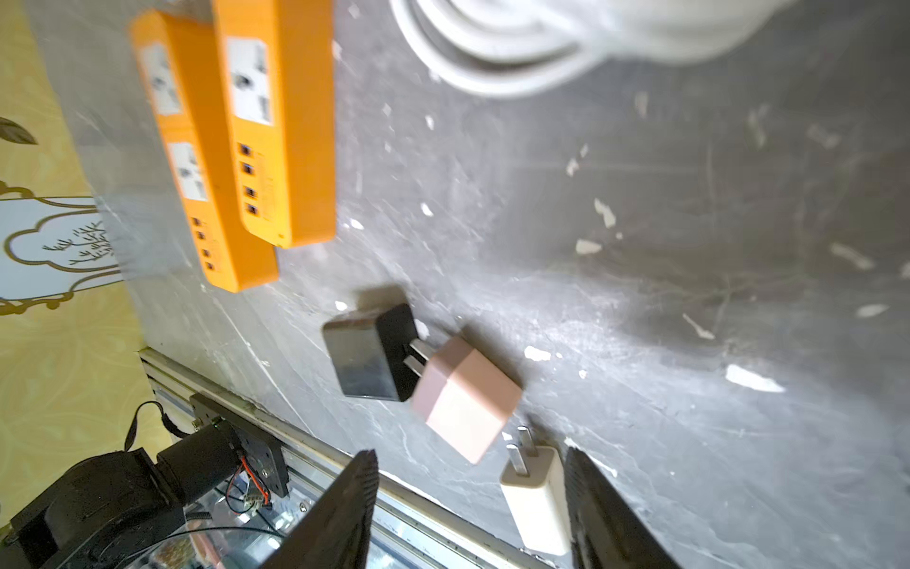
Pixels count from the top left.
Is a rightward move in the image the correct choice for getting from the plug located at [466, 398] to the orange socket strip located at [273, 34]? No
If a flashlight at the plug located at [466, 398] were aimed straight at the orange socket strip located at [273, 34], which way across the photo would its beam point, left or right? Left
